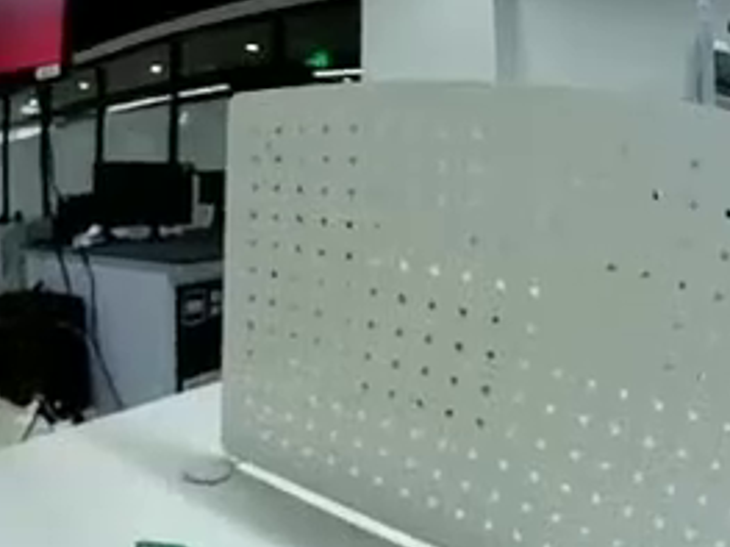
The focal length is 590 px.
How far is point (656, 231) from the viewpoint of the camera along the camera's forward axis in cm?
34.7

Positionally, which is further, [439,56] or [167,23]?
[167,23]

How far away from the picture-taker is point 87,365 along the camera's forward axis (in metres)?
2.52

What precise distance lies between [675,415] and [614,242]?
11.6cm

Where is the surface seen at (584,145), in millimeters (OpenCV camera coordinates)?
(148, -90, 369)

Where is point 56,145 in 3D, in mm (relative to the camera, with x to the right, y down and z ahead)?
(-2937, -1410, 5193)

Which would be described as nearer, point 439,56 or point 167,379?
point 167,379

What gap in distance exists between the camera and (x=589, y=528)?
1.228ft

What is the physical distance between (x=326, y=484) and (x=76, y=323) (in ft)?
7.71

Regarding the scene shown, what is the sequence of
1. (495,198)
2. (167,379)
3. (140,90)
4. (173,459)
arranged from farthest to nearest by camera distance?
(140,90) > (167,379) > (173,459) > (495,198)

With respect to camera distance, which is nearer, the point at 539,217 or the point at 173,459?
the point at 539,217

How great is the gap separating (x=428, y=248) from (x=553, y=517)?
0.22 metres

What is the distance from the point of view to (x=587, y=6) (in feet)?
8.37

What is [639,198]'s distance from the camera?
0.35 meters

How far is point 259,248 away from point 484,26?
96.03 inches

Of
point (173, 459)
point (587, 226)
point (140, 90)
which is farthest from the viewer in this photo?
point (140, 90)

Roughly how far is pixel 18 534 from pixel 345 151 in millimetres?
417

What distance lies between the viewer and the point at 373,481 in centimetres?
47.6

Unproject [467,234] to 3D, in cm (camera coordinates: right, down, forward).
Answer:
(7.4, -3.0, 42.0)

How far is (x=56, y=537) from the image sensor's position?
391 mm

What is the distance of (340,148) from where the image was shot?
18.56 inches

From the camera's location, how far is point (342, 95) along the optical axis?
46.4cm

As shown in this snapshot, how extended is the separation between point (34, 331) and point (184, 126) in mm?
2620
